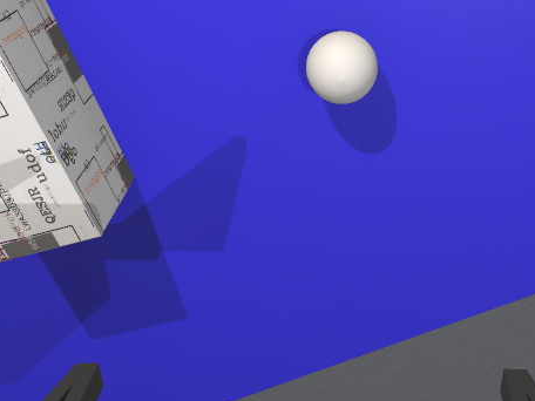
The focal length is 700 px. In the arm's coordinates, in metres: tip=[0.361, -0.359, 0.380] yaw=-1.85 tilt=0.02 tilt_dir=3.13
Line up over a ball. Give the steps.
Ball: at (342, 67)
Going straight down, the gripper lands: above the image
Gap right in the image ≈ 0.004 m
Gap up in the image ≈ -0.030 m
Image right, in the arm's axes = (cos(yaw), sin(yaw)) = (cos(-1.85), sin(-1.85)) = (-0.276, -0.961)
Image up, in the arm's axes = (-sin(yaw), cos(yaw)) = (0.961, -0.276)
Move = gap right · image right + gap up · image up = 0.004 · (-0.276, -0.961) + (-0.030) · (0.961, -0.276) = (-0.030, 0.004) m
Goal = tip + move = (0.361, -0.359) + (-0.030, 0.004) = (0.331, -0.355) m
Length of the move = √((-0.030)² + 0.004²) = 0.030 m
Lined up to begin with (within 0.02 m)? 0.030 ≥ 0.02, so no
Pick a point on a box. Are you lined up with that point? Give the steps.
Box: at (31, 135)
Going straight down, the gripper lands: above the image
Gap right in the image ≈ -0.154 m
Gap up in the image ≈ -0.054 m
Image right, in the arm's axes = (cos(yaw), sin(yaw)) = (cos(-1.85), sin(-1.85)) = (-0.276, -0.961)
Image up, in the arm's axes = (-sin(yaw), cos(yaw)) = (0.961, -0.276)
Move = gap right · image right + gap up · image up = -0.154 · (-0.276, -0.961) + (-0.054) · (0.961, -0.276) = (-0.009, 0.163) m
Goal = tip + move = (0.361, -0.359) + (-0.009, 0.163) = (0.352, -0.196) m
Length of the move = √((-0.009)² + 0.163²) = 0.163 m
Lined up (within 0.02 m)? 0.163 ≥ 0.02, so no
